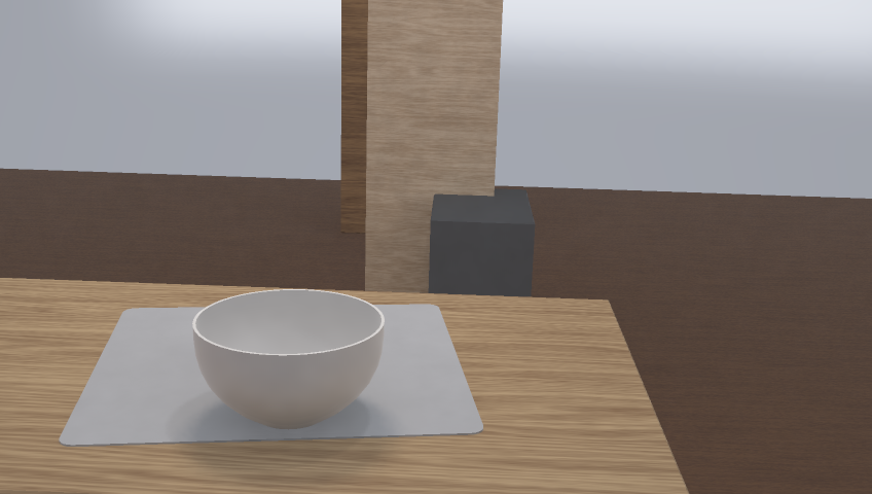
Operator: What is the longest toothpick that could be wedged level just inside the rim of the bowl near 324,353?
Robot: 16.1 cm
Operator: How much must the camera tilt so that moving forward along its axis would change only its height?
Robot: 74 degrees
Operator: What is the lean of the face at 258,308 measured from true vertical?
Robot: 4 degrees
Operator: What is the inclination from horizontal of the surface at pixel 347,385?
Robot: 74 degrees
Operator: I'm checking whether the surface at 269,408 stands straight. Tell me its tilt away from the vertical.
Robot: 30 degrees
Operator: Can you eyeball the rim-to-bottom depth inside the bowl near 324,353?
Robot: 8.7 cm
